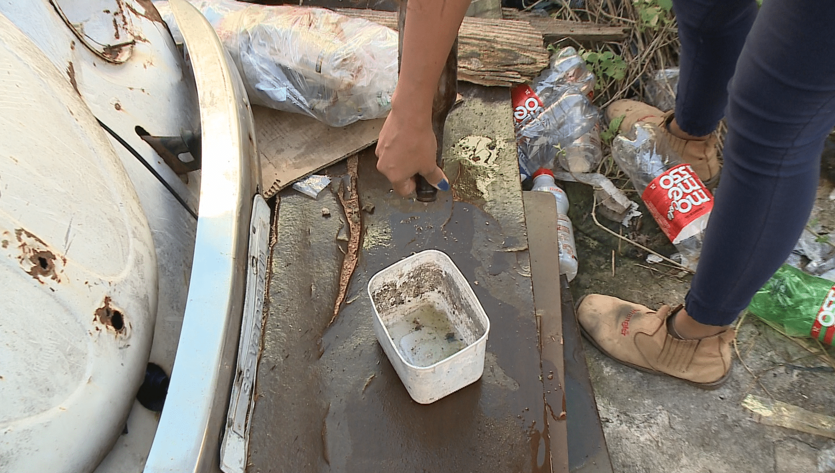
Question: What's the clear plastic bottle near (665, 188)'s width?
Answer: I'd estimate 0.101 metres.

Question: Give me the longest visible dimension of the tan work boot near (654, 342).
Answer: Best guess, 0.242 metres.

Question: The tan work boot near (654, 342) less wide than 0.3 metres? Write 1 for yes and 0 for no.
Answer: 1

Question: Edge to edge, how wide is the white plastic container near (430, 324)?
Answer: roughly 0.134 metres

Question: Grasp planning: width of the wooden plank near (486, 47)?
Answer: I'd say 0.126 metres.

